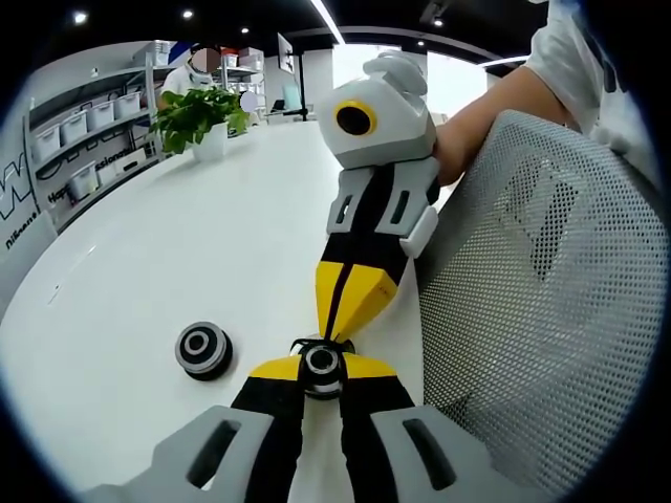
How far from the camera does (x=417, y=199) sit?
0.123 m

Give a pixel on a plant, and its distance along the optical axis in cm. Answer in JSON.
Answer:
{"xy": [198, 113], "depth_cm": 50.7}

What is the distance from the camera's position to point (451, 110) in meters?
3.788

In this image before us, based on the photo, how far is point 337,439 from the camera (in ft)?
0.317

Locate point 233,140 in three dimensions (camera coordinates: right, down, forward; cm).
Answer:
(-52.0, -61.1, 98.5)

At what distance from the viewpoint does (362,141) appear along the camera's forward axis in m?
0.137

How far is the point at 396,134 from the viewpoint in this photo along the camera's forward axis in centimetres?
12.1

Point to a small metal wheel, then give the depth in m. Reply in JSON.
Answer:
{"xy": [322, 363], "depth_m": 0.121}

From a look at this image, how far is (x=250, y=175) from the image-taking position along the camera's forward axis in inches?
17.79

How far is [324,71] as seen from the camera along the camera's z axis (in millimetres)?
3892

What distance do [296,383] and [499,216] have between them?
19.5 centimetres

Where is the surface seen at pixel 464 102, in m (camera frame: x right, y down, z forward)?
(3.085, -3.549, 3.499)

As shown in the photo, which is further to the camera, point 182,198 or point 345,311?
point 182,198

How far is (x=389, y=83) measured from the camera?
105 millimetres

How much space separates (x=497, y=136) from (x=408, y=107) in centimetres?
11.6

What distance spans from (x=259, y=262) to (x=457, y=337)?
20.0 cm

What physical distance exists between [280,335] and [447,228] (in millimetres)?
188

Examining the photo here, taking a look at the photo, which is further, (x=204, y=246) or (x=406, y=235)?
(x=204, y=246)

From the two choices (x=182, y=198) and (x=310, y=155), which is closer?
(x=182, y=198)
